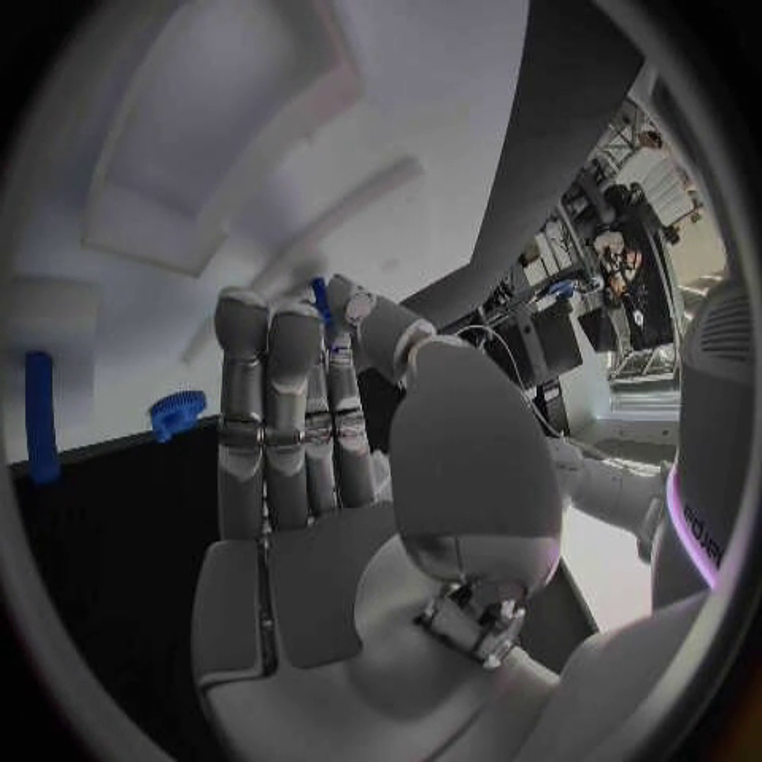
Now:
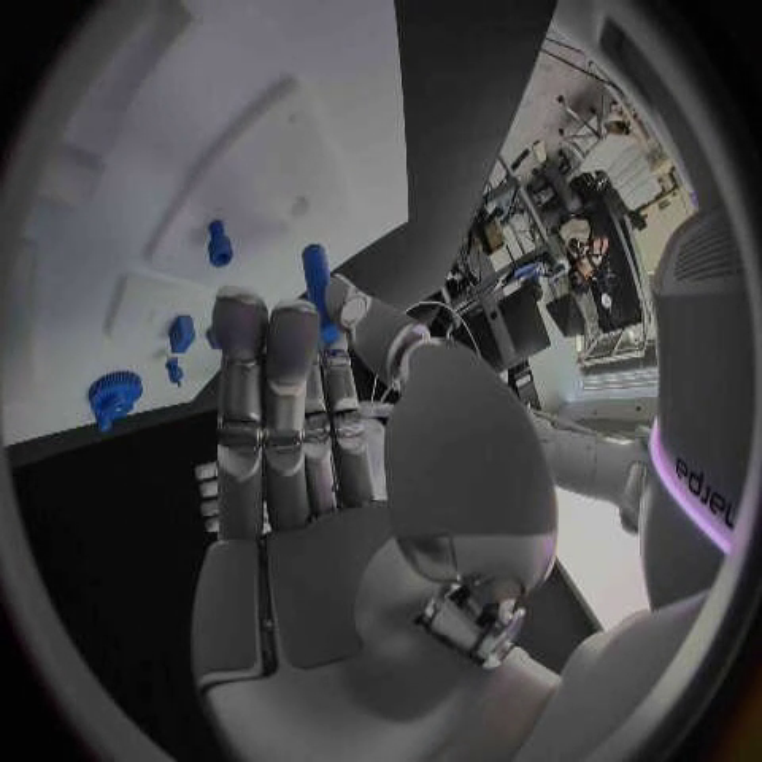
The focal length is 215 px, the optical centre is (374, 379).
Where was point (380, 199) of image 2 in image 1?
[452, 250]
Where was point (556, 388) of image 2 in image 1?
[585, 405]
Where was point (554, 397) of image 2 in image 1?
[582, 414]
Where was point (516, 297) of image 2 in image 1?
[551, 313]
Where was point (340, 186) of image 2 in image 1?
[424, 244]
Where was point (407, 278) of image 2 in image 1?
[454, 303]
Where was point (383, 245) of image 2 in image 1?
[443, 281]
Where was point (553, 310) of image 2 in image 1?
[585, 324]
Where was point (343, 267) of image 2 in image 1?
[405, 301]
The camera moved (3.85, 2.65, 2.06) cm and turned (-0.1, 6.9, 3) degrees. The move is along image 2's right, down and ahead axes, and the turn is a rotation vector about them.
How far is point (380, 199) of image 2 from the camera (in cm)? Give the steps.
Same point in image 1: (452, 250)
Lens distortion: too large to triangulate
Estimated depth ≈ 15.8 cm
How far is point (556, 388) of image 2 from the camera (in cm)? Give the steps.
Same point in image 1: (585, 405)
Lens distortion: too large to triangulate
Estimated depth ≈ 268.5 cm
